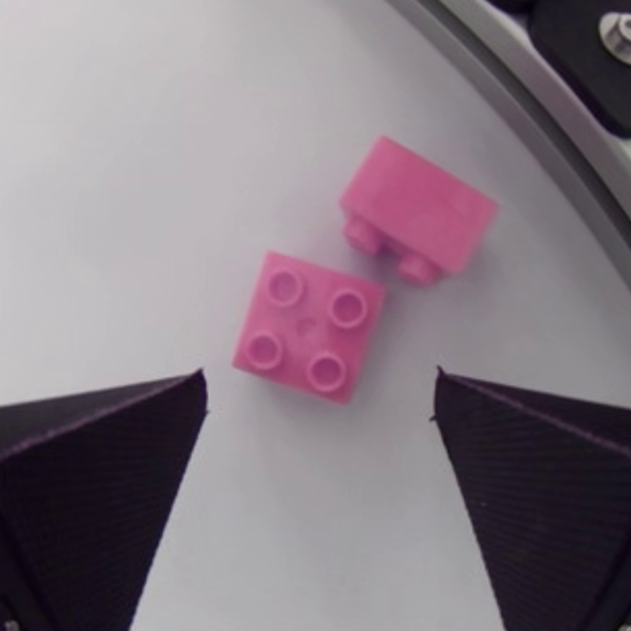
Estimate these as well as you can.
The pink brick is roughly three centimetres across.
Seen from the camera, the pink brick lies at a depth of twelve centimetres.
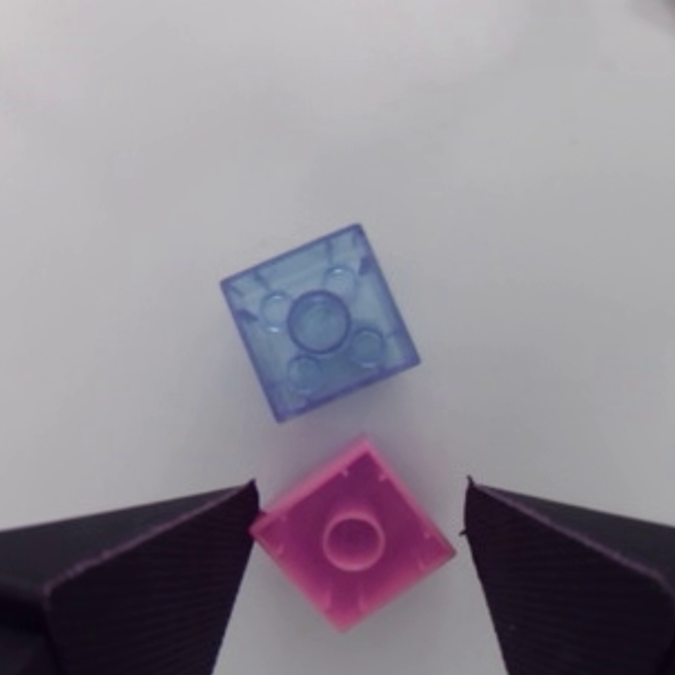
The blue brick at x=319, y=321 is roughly three centimetres across.
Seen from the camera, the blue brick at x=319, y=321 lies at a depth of ten centimetres.
